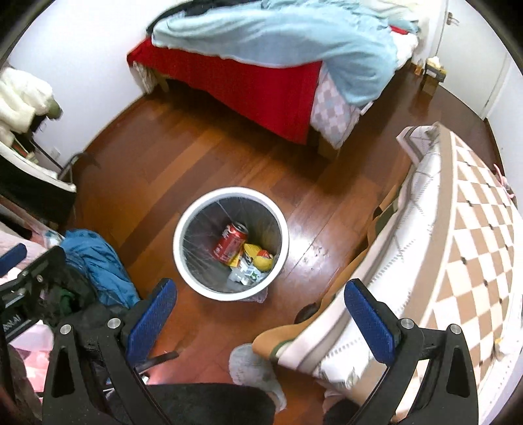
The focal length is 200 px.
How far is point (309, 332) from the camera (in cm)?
22.1
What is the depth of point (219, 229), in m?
0.565
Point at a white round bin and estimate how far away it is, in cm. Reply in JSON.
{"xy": [200, 226], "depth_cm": 50.5}
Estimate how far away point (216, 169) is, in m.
0.841
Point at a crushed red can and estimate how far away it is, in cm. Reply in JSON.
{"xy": [235, 235], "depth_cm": 54.8}
